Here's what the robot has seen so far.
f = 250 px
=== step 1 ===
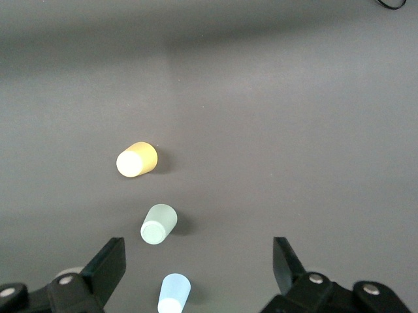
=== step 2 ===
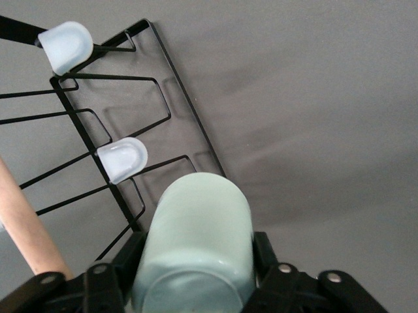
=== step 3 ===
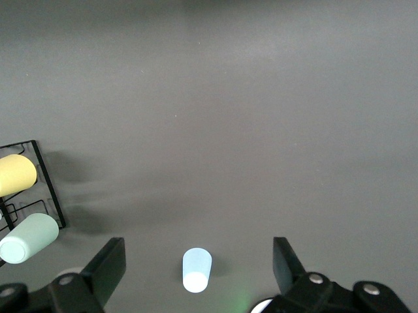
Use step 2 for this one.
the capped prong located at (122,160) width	2.5 cm
